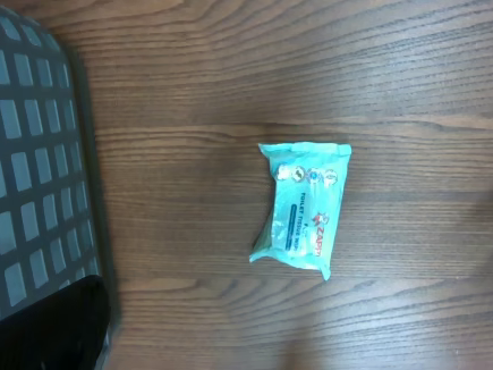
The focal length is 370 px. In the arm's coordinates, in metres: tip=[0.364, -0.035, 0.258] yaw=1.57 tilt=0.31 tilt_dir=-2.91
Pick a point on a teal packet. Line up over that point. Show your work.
Teal packet: pixel (308, 165)
Where the gripper would land: (315, 160)
Error right in the image ≈ -0.006 m
Error up in the image ≈ -0.004 m
Image right, in the arm's axes = (cos(yaw), sin(yaw)) = (cos(1.57), sin(1.57)) = (0.001, 1.000)
Image up, in the arm's axes = (-sin(yaw), cos(yaw)) = (-1.000, 0.001)
Move = error right · image right + error up · image up = -0.006 · (0.001, 1.000) + (-0.004) · (-1.000, 0.001) = (0.004, -0.006) m
Target = tip + move = (0.364, -0.035) + (0.004, -0.006) = (0.368, -0.041) m
Distance to move = √(0.004² + (-0.006)²) = 0.007 m
Lined up before moving (within 0.02 m)? 0.007 < 0.02, so yes
